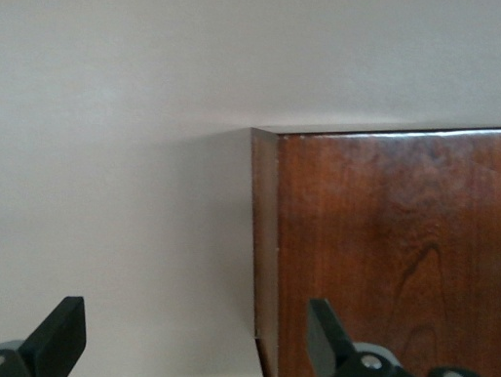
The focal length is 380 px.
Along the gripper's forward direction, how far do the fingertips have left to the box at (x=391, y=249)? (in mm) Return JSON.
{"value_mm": 214}

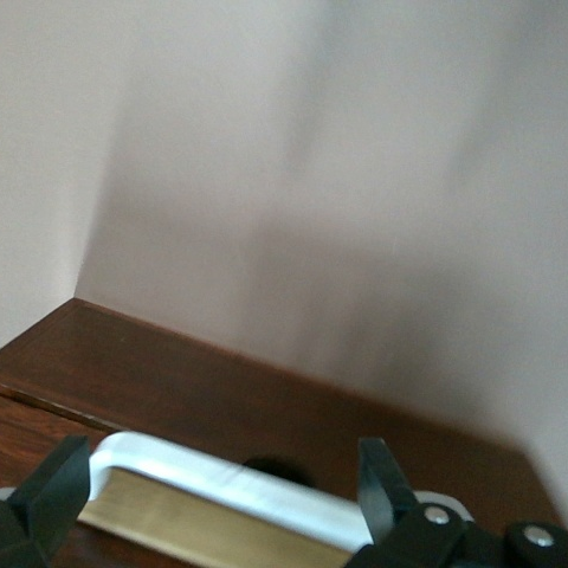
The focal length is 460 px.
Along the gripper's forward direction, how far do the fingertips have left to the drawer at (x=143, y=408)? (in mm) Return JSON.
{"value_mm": 84}

